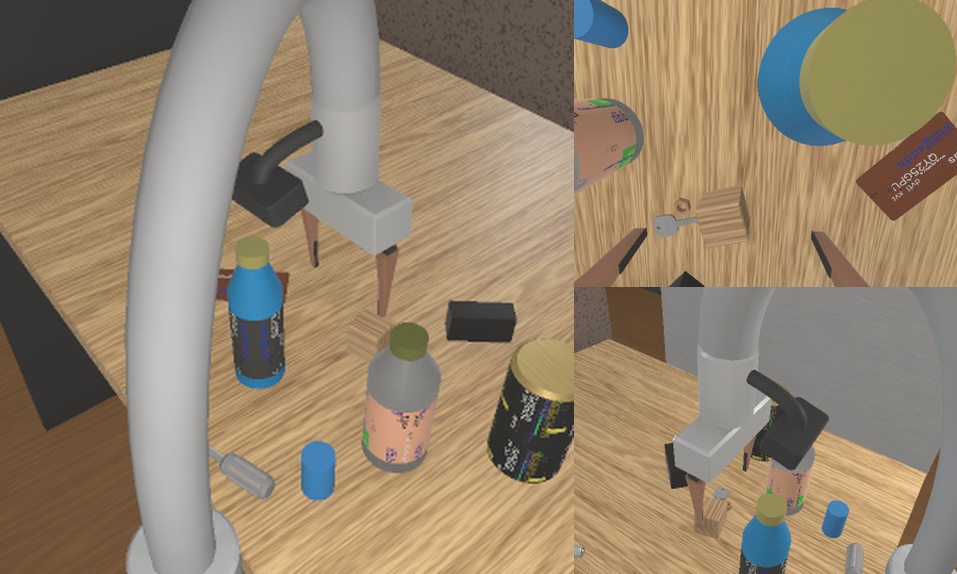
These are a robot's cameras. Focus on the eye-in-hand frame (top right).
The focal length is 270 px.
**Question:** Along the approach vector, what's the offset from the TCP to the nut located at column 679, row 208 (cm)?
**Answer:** 9.3 cm

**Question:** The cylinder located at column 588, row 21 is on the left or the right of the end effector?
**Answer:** Left

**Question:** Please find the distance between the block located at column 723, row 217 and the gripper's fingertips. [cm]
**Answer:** 5.8 cm

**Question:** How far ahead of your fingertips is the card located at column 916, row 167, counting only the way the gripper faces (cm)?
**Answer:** 8.6 cm

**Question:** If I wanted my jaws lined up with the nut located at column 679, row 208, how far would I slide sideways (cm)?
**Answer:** 5.1 cm left

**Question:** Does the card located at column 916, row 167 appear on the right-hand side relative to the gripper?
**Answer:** Yep

